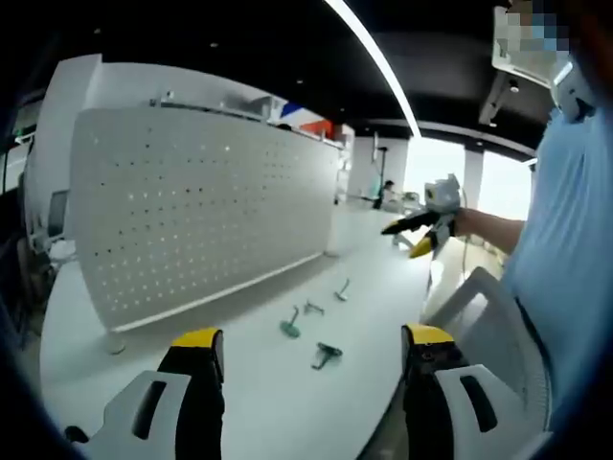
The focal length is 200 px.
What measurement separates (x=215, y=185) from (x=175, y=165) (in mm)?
90

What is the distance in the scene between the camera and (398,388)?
21.3 centimetres

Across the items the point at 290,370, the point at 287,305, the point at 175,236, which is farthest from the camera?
the point at 287,305

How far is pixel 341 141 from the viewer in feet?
15.457

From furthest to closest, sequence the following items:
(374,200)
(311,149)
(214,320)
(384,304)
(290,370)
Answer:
(374,200), (311,149), (384,304), (214,320), (290,370)

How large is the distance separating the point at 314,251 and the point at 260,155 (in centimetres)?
37.8

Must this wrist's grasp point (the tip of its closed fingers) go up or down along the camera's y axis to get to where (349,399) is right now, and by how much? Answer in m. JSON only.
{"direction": "down", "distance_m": 0.171}

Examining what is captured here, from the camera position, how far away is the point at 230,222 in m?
0.390

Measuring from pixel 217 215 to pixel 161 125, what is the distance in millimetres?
202

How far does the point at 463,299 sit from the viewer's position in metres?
0.275

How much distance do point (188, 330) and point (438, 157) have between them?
5.758m

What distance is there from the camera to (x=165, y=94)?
1.318 m

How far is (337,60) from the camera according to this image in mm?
2078

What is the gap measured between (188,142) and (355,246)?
0.722 metres

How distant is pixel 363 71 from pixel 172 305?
347.9 cm

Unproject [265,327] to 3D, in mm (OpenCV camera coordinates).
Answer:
(-80, 169, 338)

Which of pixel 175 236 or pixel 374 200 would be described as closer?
pixel 175 236

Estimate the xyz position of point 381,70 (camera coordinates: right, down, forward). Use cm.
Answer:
(91.8, -208.4, 184.8)

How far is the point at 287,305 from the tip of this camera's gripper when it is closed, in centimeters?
31.0

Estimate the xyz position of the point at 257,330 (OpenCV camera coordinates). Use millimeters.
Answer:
(-93, 171, 326)

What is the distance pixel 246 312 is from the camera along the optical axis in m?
0.368

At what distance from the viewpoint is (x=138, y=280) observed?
248 millimetres

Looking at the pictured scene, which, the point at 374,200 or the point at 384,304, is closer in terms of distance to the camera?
the point at 384,304

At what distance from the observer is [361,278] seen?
1.865ft

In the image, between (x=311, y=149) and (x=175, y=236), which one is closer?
(x=175, y=236)

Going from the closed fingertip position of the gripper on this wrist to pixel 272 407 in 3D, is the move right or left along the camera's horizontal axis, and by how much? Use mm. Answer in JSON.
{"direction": "left", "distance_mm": 44}

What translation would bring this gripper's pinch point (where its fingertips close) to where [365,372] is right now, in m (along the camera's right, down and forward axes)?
(0.088, 0.161, 0.127)
